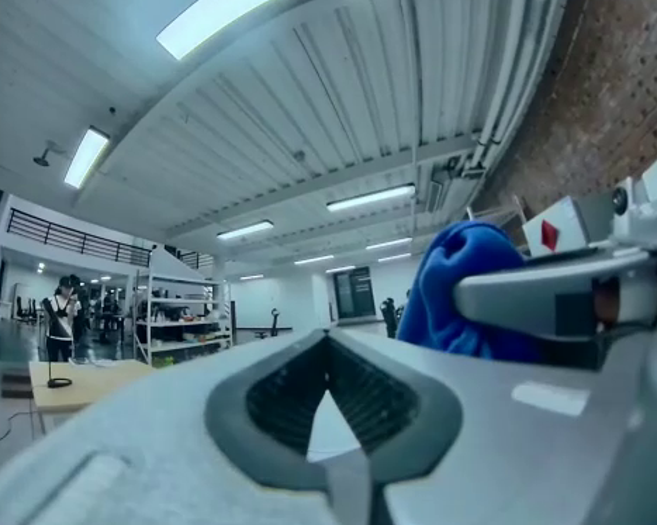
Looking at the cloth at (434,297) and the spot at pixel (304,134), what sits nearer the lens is the cloth at (434,297).
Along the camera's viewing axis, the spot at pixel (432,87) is 1.32 m out.
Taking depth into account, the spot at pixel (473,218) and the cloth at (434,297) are 2.31 m apart.
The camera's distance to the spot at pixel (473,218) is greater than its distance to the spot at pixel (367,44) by 0.96 m.
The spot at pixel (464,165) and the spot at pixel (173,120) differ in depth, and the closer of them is the spot at pixel (173,120).
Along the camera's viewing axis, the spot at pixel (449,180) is 2.49 m out.
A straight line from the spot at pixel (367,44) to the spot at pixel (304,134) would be 0.99 m long.
